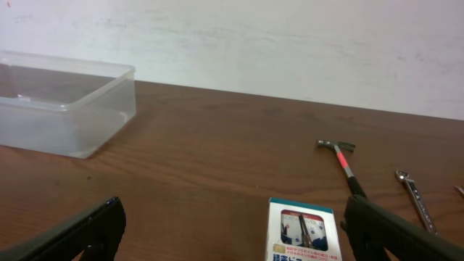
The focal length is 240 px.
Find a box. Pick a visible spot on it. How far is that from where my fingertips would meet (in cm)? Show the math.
Where the fingertips would meet: pixel (229, 215), depth ≈ 9.5 cm
Box: pixel (295, 217), depth ≈ 27.4 cm
Forward = object depth - fingertip depth = 27.4 - 9.5 = 17.9 cm
Right of the fingertips ≈ 7.7 cm
Down from the fingertips ≈ 6.8 cm
Distance = √(forward² + right² + down²) = √(17.9² + 7.7² + 6.8²) = 20.6 cm
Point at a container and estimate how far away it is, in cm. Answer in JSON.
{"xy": [68, 96], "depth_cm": 50.4}
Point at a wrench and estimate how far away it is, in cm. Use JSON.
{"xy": [402, 175], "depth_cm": 37.2}
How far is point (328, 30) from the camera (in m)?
0.51
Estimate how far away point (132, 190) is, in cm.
31.8
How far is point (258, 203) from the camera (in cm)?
31.3
